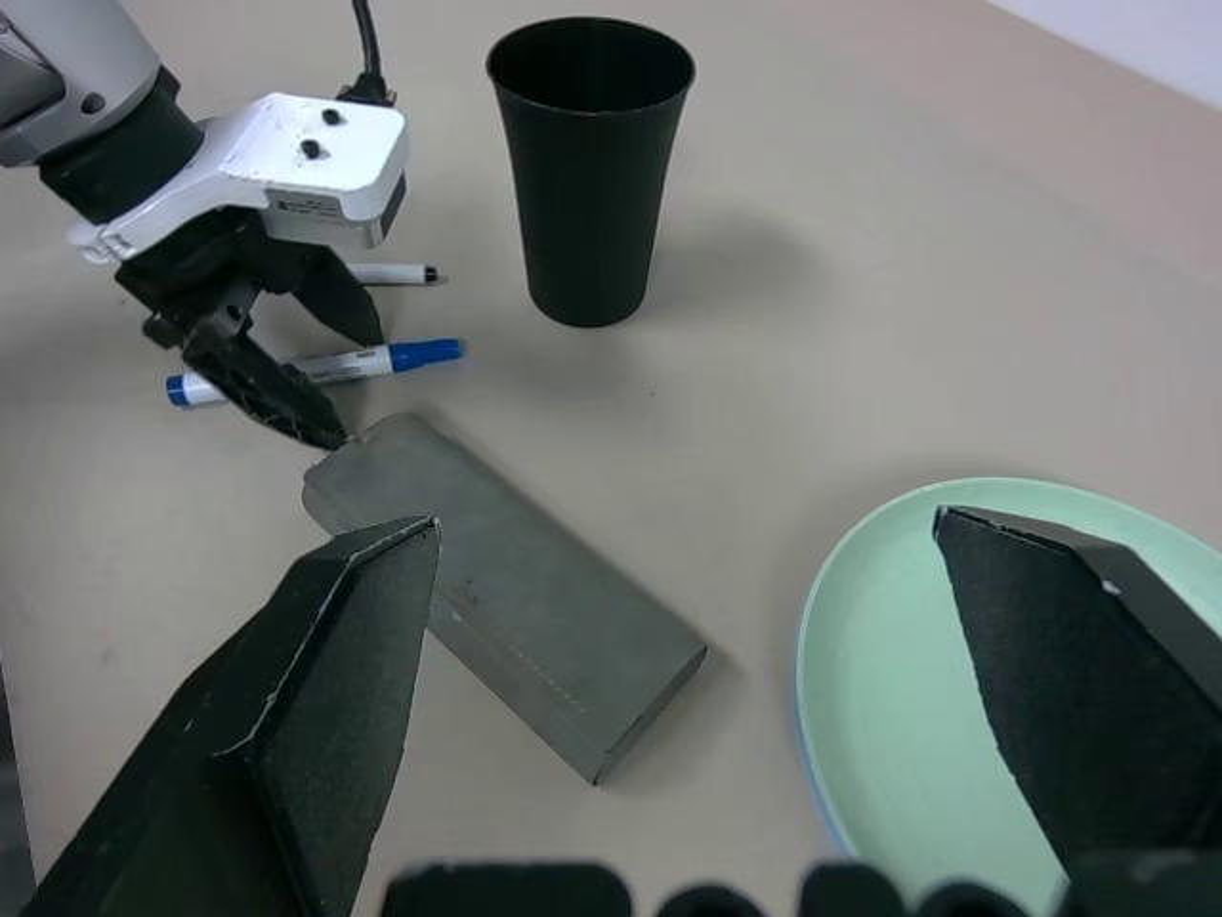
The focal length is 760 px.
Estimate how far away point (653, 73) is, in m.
0.312
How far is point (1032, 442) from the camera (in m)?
0.328
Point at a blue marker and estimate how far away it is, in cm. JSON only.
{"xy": [426, 352], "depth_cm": 33.5}
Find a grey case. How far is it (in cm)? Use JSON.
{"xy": [554, 629], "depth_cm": 24.7}
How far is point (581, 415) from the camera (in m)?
0.324
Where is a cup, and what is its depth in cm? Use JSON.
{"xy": [592, 90], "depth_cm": 32.6}
